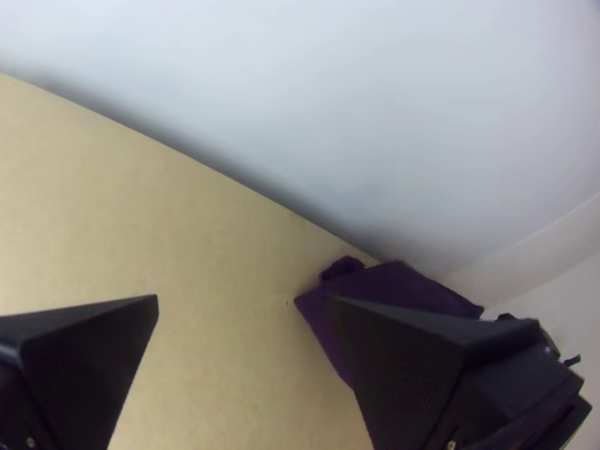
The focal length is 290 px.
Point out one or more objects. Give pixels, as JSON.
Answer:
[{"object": "shirt", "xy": [395, 287]}]

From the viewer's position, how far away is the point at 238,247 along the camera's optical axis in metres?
0.40

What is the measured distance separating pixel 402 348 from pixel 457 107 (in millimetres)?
563

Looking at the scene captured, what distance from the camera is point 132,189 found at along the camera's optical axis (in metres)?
0.31

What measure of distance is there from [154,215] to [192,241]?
6.0 cm

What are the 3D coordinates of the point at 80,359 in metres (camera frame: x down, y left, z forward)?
(0.032, 0.049, 0.046)

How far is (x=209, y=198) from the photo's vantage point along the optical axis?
402mm

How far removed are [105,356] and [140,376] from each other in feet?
0.78

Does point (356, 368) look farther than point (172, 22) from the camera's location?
No

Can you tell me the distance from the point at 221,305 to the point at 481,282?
1.33 metres

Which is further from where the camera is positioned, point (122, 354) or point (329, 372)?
point (329, 372)

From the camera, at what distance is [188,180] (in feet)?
1.27

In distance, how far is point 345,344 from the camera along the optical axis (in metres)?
0.10

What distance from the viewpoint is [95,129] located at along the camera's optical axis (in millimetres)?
302

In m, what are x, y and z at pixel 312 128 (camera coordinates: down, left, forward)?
(-0.177, -0.029, 0.514)

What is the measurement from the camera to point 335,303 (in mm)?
105

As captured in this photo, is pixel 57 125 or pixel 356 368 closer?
pixel 356 368

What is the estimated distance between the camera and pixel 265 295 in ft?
1.31
